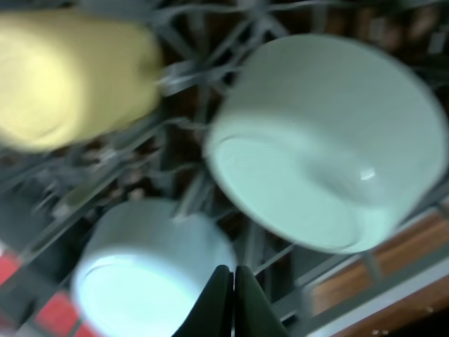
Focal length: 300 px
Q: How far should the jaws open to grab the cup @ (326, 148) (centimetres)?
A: 10.0 cm
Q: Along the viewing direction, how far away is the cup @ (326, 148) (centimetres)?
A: 11.8 cm
